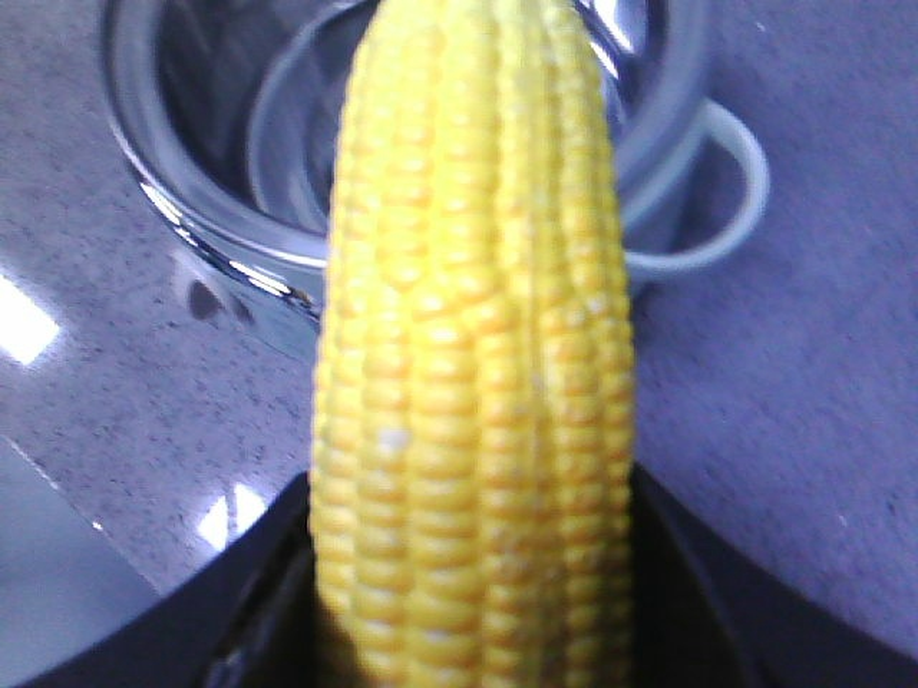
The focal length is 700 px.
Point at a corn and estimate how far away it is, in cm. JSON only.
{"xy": [474, 422], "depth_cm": 8.3}
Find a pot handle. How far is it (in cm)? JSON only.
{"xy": [727, 132], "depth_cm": 25.2}
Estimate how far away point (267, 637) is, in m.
0.071
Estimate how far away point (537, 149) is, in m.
0.091
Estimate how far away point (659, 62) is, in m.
0.263
